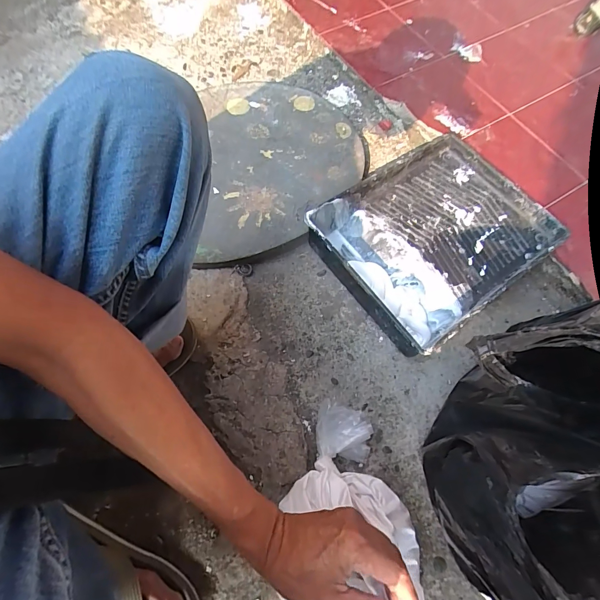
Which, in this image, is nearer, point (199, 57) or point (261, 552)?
point (261, 552)

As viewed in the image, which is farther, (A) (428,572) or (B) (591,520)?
(A) (428,572)

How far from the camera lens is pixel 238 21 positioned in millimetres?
869

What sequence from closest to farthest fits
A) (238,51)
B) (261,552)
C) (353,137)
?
(261,552)
(353,137)
(238,51)

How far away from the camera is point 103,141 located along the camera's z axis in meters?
0.23

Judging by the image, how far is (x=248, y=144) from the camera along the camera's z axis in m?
0.68

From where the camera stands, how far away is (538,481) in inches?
10.67

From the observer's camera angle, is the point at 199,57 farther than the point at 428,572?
Yes

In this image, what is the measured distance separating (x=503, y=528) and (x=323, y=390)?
303 mm

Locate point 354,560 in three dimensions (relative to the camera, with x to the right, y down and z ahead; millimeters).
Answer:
(41, 194, 264)

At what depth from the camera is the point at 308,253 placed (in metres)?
0.62

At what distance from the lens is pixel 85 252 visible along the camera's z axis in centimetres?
26.0

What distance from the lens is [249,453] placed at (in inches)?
19.10

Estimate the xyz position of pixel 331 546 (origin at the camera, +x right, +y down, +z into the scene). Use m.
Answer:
(0.024, 0.186, 0.268)

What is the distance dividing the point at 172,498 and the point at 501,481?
409mm

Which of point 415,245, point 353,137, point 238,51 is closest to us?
point 415,245

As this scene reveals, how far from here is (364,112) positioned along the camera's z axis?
764 millimetres

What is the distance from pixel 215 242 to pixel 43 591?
46.3 cm

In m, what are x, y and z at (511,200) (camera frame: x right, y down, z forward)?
(0.374, -0.175, 0.628)

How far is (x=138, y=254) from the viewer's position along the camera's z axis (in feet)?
0.91

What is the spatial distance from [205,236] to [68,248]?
0.35m

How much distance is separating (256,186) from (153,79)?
40.3 centimetres

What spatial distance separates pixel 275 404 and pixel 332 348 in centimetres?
12.5
